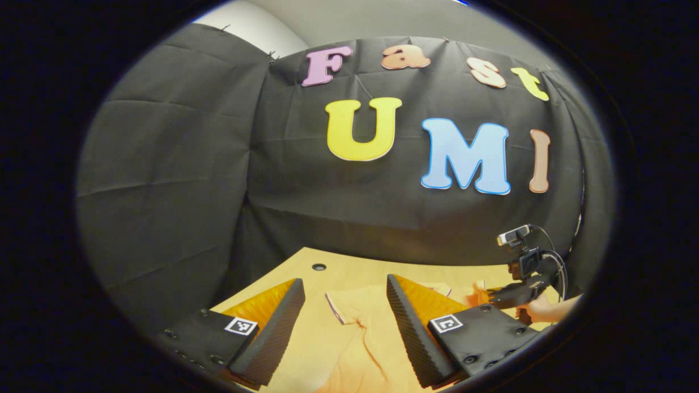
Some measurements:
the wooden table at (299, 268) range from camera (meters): 0.655
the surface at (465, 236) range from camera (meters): 0.658
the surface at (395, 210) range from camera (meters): 0.743
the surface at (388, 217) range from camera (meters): 0.750
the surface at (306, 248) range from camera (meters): 0.847
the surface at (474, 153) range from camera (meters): 0.625
